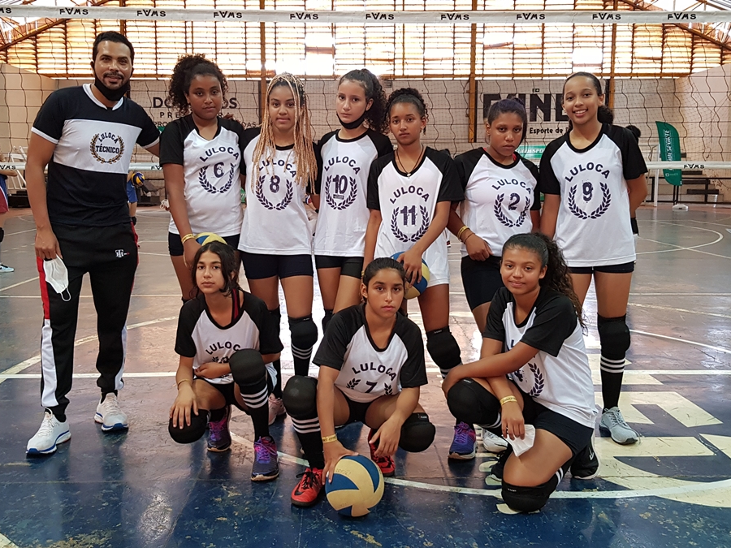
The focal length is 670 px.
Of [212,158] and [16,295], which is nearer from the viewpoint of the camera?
[212,158]

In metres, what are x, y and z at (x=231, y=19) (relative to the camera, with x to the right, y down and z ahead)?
(-1.11, -2.11, 5.56)

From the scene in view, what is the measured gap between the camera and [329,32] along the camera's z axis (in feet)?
70.8

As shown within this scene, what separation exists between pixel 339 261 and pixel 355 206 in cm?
26

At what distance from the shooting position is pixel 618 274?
9.97 ft

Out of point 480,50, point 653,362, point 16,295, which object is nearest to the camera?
point 653,362

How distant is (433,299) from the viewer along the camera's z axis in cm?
290

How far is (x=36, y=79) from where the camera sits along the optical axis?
22941 millimetres

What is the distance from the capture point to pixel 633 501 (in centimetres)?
246

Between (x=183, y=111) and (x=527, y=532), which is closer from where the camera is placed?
(x=527, y=532)

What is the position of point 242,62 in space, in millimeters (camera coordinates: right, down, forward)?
(-4020, -6896, 21989)

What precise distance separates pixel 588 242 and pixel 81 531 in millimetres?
2324

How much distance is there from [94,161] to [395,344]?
1583 mm

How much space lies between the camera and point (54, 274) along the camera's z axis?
9.61 feet

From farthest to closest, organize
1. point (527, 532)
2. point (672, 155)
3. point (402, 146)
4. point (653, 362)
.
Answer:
point (672, 155), point (653, 362), point (402, 146), point (527, 532)

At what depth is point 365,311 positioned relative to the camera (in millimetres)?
2611

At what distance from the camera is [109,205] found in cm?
308

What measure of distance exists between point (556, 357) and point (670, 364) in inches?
82.2

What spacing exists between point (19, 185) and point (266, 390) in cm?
2224

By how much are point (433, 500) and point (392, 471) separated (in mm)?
295

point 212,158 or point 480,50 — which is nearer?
point 212,158

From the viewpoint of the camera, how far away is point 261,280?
3157 mm

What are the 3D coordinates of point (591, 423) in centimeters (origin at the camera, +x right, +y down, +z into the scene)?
(84, 56, 253)
